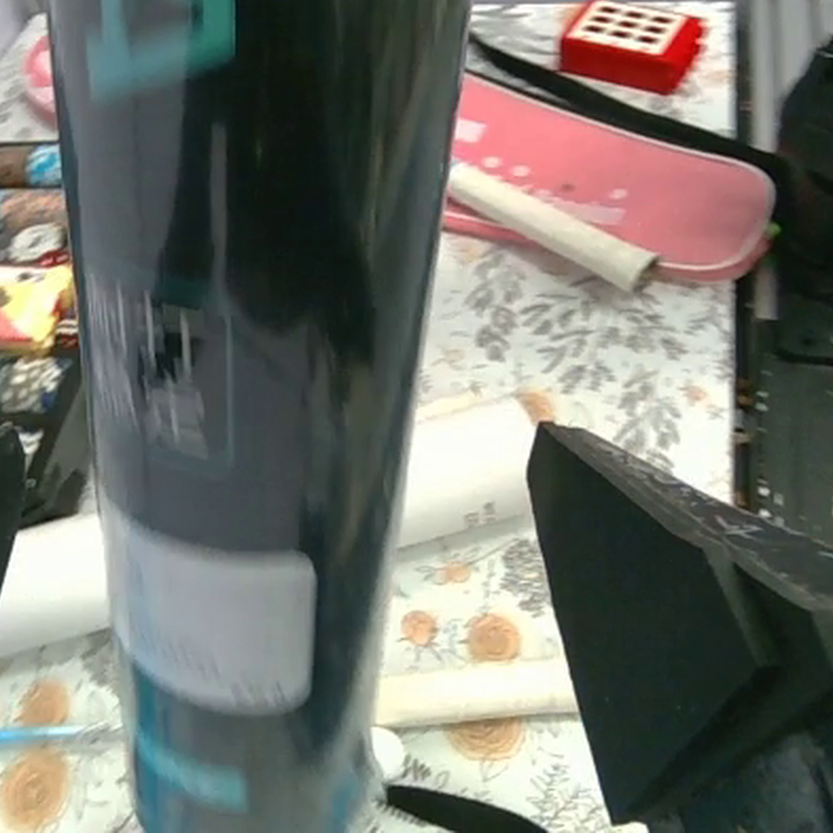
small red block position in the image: (630, 41)
